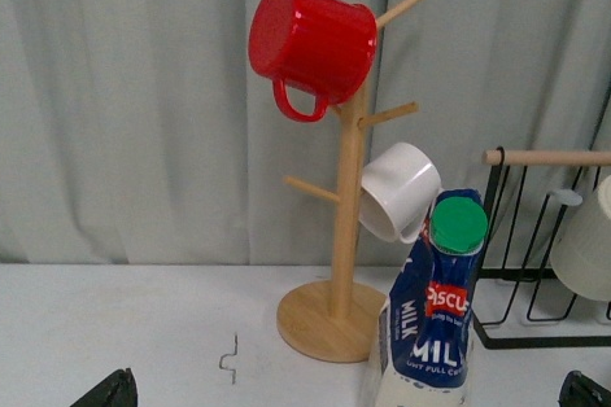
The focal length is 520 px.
Which direction, right or left from the camera's perspective, does the green cap at x=457, y=219 travel if someone pushes it directly away from the cup? Answer: right
If we want the green cap at x=457, y=219 and the cup less likely to touch, which way should the green cap at x=457, y=219 be nudged sideways in the picture, left or right? Answer: right
If told to leave out the wider object, which of the cup or the green cap at x=457, y=219 would you keep? Answer: the green cap
